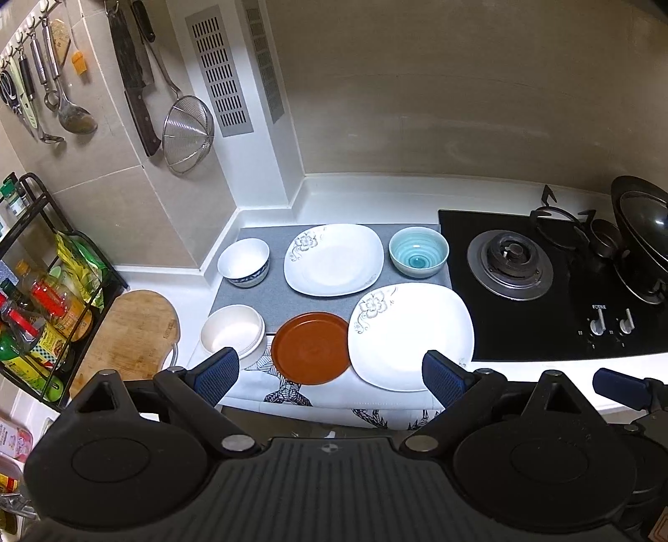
Need depth of point (139, 282) from the camera. In cm, please. Leave out the unit. -> 72.1
From where this photo was taken, how far away is point (478, 237)? In cm, please. Leave out the unit. -> 66.1
For my depth test, please say which of point (578, 360) and point (320, 52) is the farther object. -> point (320, 52)
How far does point (92, 114) sit from point (384, 202)? In cm, please. Leave out the unit. -> 70.0
Between point (508, 194) and point (92, 114), which is at greater depth? -> point (508, 194)
Say the depth of point (384, 202). In cm, please. Leave out the unit. -> 78.9
